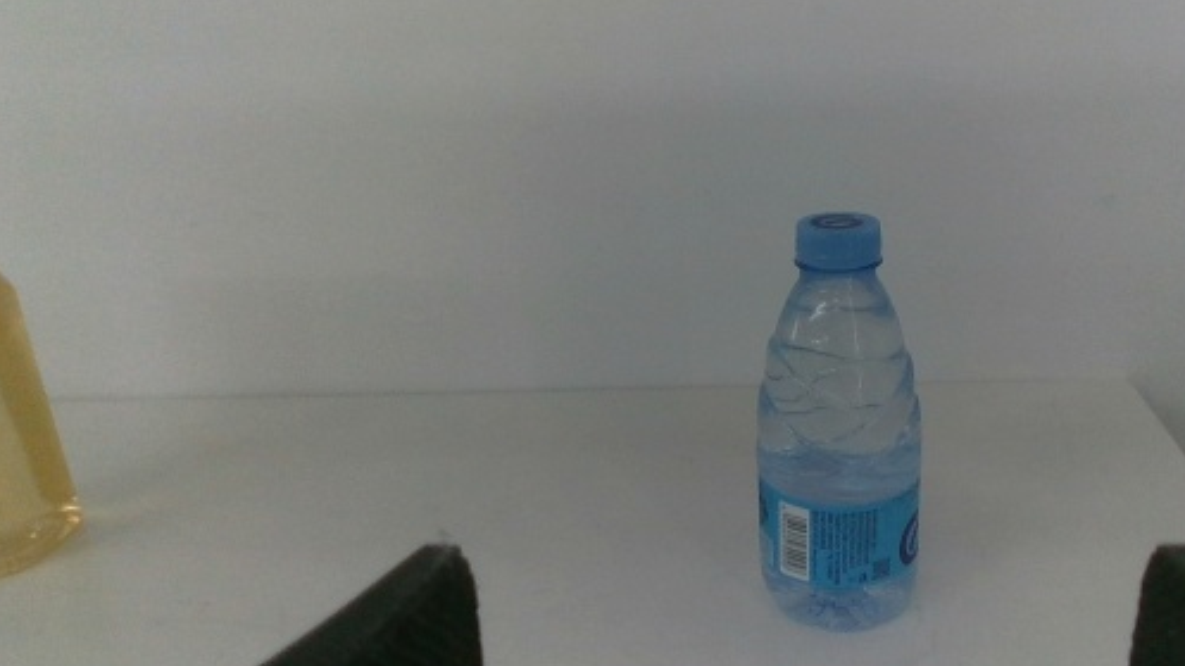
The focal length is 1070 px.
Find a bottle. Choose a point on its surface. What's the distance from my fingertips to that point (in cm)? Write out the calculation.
Where the fingertips would meet: pixel (801, 635), depth ~ 11.9 cm
Bottle: pixel (836, 455), depth ~ 39.7 cm
Ahead = object depth - fingertip depth = 39.7 - 11.9 = 27.8 cm
Right of the fingertips ~ 3.0 cm
Down from the fingertips ~ 0.9 cm
Straight-line distance = sqrt(ahead**2 + right**2 + down**2) = sqrt(27.8**2 + 3.0**2 + 0.9**2) = 28.0 cm
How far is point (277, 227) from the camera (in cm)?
61.2
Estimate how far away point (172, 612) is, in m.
0.451
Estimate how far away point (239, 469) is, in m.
0.569
